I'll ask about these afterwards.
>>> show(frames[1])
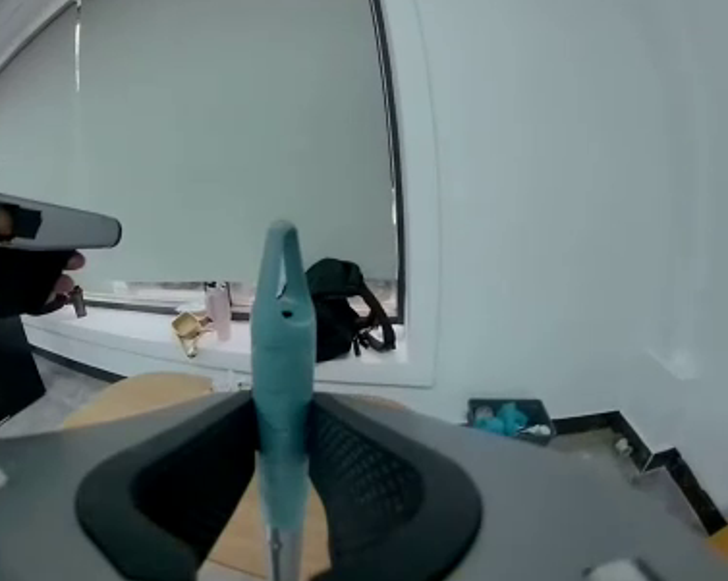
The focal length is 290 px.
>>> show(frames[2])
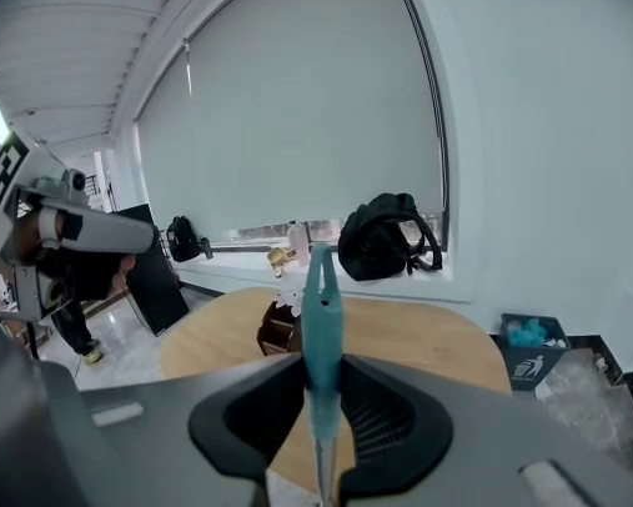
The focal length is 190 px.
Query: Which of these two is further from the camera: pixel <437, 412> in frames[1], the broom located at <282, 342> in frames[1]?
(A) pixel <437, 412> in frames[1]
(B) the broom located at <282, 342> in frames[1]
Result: (A) pixel <437, 412> in frames[1]
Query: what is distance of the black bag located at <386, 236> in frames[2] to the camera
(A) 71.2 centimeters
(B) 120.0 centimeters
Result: (A) 71.2 centimeters
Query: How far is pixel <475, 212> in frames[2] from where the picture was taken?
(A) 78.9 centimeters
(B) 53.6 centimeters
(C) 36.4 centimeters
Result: (B) 53.6 centimeters
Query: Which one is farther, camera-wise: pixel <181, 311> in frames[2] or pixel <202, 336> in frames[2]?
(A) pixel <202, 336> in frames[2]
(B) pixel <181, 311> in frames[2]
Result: (B) pixel <181, 311> in frames[2]
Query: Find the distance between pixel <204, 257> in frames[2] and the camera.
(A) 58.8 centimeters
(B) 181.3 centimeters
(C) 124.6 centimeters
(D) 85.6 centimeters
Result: (B) 181.3 centimeters
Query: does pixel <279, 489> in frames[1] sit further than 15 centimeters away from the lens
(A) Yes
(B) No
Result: (B) No
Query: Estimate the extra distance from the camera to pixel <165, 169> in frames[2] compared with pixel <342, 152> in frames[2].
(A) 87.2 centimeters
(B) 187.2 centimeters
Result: (A) 87.2 centimeters
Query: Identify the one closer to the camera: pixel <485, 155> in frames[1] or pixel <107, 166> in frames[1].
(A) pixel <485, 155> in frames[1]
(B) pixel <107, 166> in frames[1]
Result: (A) pixel <485, 155> in frames[1]
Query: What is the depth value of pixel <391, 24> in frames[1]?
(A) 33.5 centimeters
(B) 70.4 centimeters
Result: (B) 70.4 centimeters
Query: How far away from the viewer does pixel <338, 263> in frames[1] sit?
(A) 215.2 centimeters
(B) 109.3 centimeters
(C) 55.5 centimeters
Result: (B) 109.3 centimeters
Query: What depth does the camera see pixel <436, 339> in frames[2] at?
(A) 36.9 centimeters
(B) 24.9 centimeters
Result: (A) 36.9 centimeters
